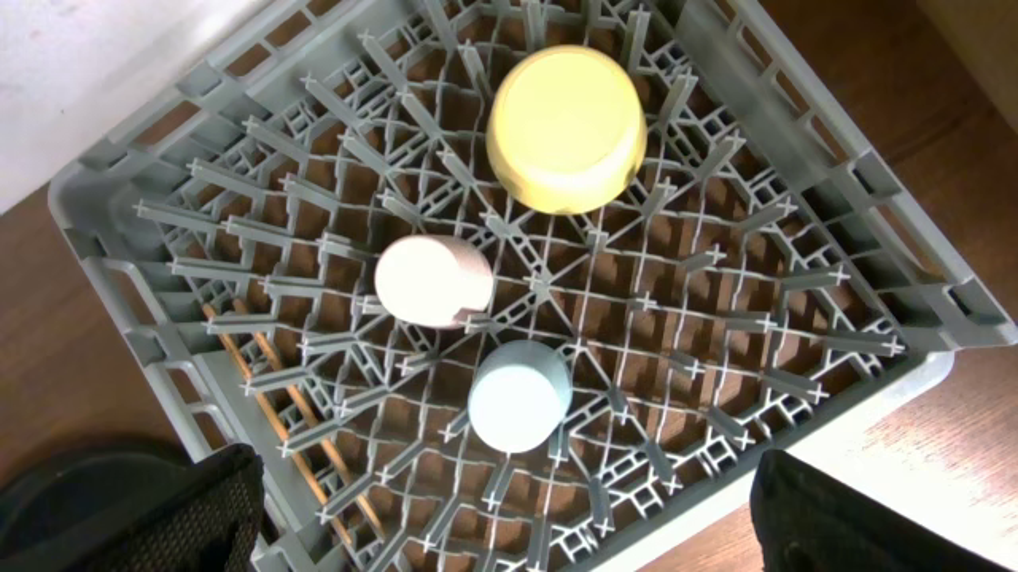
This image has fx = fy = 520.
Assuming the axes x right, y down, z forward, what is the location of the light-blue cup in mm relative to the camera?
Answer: (11, 68, 328)
